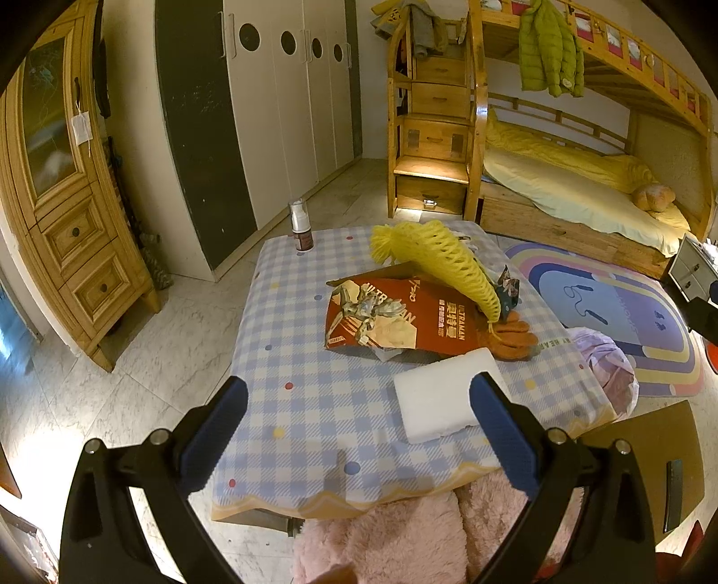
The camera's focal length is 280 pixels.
### quick check: the spot at [539, 100] or the spot at [201, 378] closer to cam?
The spot at [201, 378]

### Compare the depth of the spot at [315, 130] and the spot at [391, 276]. Which is farther?
The spot at [315, 130]

### The spot at [446, 146] and the spot at [234, 310]: which one is nearer to the camera?
The spot at [234, 310]

### Quick sanity check: the spot at [457, 511] more than 40 centimeters out from the camera?
Nope

